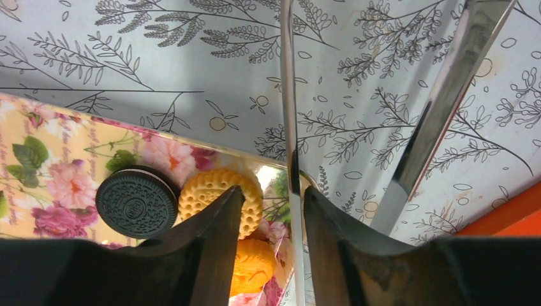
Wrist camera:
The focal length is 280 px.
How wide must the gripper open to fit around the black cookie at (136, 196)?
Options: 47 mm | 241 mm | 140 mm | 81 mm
47 mm
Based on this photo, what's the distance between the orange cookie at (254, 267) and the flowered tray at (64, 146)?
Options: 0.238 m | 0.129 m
0.129 m
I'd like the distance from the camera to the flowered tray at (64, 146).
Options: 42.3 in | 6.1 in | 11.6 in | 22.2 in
6.1 in
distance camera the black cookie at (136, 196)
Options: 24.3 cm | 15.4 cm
15.4 cm
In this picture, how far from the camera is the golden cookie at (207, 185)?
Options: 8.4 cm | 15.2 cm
15.2 cm
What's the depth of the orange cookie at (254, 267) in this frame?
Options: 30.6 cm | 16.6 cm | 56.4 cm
16.6 cm
